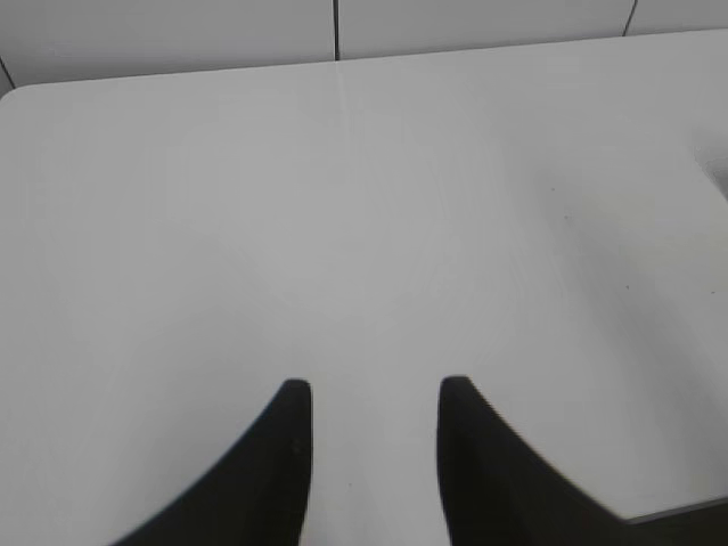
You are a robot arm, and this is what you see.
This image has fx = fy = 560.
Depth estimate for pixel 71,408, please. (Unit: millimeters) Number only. 368
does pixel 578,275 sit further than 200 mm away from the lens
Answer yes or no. yes
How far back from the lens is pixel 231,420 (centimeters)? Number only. 36.1
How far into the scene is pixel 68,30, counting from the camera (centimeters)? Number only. 59.3
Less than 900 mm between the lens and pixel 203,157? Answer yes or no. yes
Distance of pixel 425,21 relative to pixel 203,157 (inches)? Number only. 12.0
